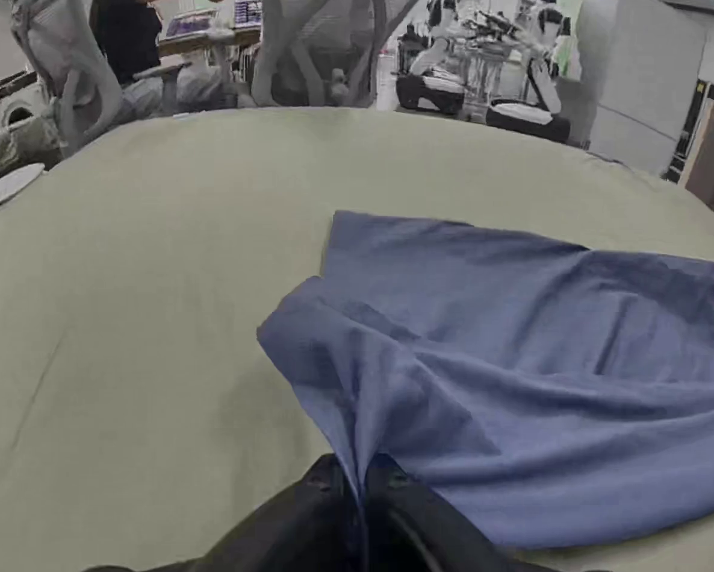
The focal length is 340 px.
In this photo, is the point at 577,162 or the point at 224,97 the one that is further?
the point at 224,97

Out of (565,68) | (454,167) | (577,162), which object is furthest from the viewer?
(565,68)

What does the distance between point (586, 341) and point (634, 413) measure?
0.07m

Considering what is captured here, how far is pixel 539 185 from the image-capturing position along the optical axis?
0.55 m

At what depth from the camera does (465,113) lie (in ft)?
10.72

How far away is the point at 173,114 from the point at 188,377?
1.29 meters

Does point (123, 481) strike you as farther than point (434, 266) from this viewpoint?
No

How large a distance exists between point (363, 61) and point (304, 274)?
39.92 inches

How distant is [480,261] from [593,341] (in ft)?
0.42

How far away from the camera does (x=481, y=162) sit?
60.3cm

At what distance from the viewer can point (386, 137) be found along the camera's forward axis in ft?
2.19

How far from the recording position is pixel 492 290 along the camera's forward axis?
0.28 m

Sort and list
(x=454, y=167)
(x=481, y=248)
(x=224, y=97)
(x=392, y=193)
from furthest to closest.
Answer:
(x=224, y=97) → (x=454, y=167) → (x=392, y=193) → (x=481, y=248)

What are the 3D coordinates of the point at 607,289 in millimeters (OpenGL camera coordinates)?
(262, 2, -299)

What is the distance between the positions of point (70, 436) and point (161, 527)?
97mm

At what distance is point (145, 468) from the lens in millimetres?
158

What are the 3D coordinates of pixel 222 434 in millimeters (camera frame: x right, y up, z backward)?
(-81, -88, -183)

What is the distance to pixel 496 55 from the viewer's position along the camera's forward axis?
2792 millimetres

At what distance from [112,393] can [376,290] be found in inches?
8.43

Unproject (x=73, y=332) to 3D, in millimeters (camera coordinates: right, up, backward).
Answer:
(-249, -36, -232)

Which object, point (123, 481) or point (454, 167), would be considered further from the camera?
point (454, 167)

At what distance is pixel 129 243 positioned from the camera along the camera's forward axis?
341mm

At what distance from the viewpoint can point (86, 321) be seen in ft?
0.80
